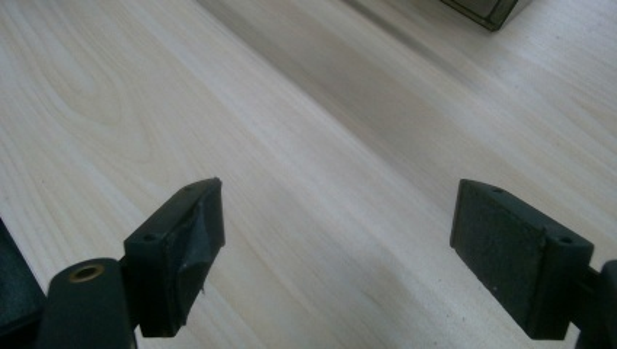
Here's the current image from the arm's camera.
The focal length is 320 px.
Ranking the spot at pixel x=163, y=295 and the spot at pixel x=399, y=18 by distance from the camera, which comes out farther?

spot at pixel x=399, y=18

how much behind the spot at pixel x=237, y=242 is the spot at pixel x=347, y=118
Answer in centimeters. Round it.

3

How much distance separates the camera from the spot at pixel x=338, y=181? Answer in centimeters. Round it.

15

Who's farther from the camera here, the spot at pixel x=114, y=162 or the spot at pixel x=566, y=55?

spot at pixel x=566, y=55

what is distance between the spot at pixel x=338, y=181 and the spot at pixel x=163, y=295
Answer in centimeters. Round it.

10

